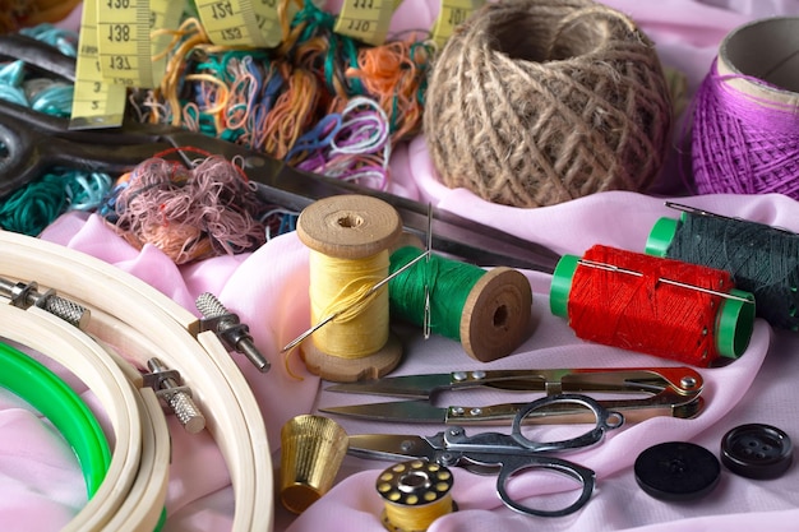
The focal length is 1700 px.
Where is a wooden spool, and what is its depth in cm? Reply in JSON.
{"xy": [351, 244], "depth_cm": 46.3}
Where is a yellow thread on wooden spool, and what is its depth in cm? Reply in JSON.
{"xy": [346, 285], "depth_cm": 47.3}
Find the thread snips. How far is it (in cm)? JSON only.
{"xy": [546, 382], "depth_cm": 47.1}
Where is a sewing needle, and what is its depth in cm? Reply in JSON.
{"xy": [663, 280], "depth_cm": 47.7}
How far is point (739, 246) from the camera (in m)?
0.490
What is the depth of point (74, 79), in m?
0.591
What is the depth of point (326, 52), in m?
0.584
